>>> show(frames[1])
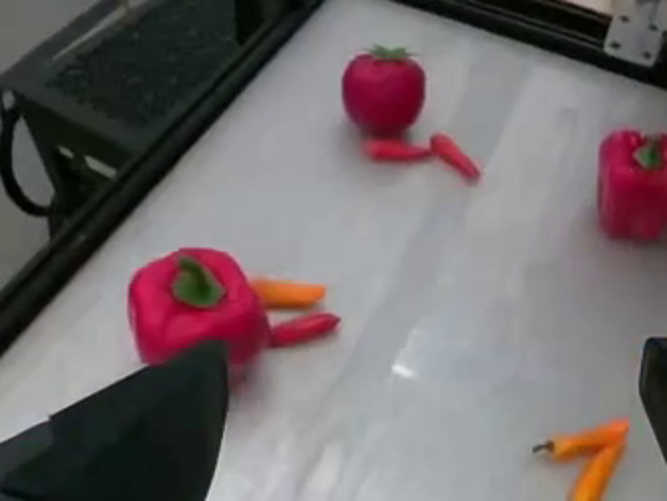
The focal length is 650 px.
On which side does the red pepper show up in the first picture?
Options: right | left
right
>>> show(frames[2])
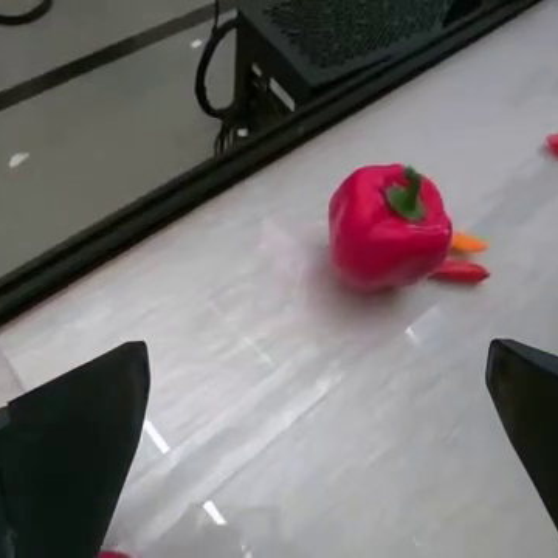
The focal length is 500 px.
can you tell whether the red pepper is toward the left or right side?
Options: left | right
right
